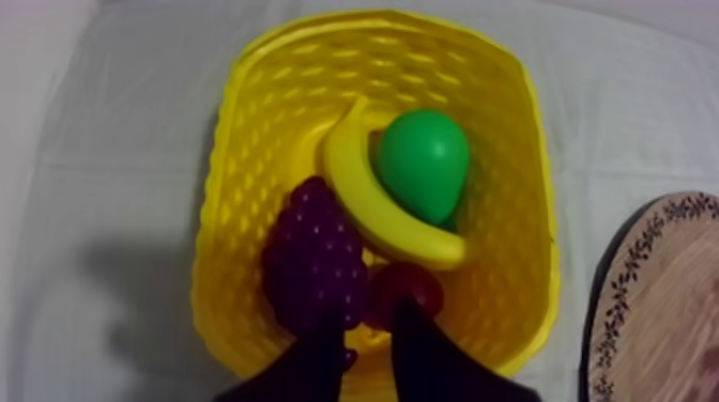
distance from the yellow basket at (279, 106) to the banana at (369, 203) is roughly 9.9 cm
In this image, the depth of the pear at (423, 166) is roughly 28.6 cm.
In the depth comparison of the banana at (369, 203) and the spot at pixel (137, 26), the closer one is the banana at (369, 203).
